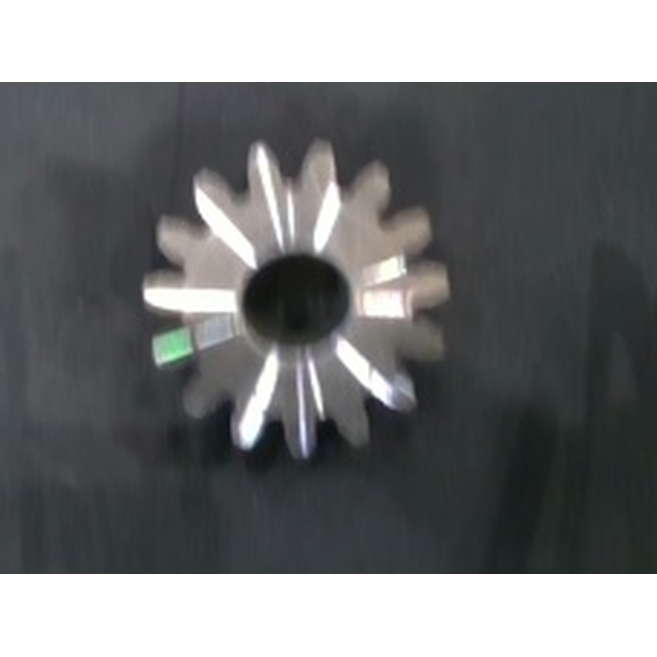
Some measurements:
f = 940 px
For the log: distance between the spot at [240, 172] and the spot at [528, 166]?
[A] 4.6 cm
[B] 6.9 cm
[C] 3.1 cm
[A] 4.6 cm
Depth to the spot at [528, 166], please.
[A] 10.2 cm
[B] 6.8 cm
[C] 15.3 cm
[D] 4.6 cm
[C] 15.3 cm
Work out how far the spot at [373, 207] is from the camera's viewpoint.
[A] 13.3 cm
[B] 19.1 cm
[A] 13.3 cm
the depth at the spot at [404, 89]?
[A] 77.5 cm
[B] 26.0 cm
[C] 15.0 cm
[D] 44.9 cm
[C] 15.0 cm
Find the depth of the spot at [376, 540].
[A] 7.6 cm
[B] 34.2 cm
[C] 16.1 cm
[C] 16.1 cm
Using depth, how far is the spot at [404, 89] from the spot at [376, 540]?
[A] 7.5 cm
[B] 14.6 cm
[A] 7.5 cm
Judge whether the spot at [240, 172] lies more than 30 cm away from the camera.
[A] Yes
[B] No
[B] No
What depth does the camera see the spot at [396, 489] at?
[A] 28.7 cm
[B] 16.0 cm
[B] 16.0 cm
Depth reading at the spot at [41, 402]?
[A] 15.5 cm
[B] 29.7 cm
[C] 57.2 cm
[A] 15.5 cm
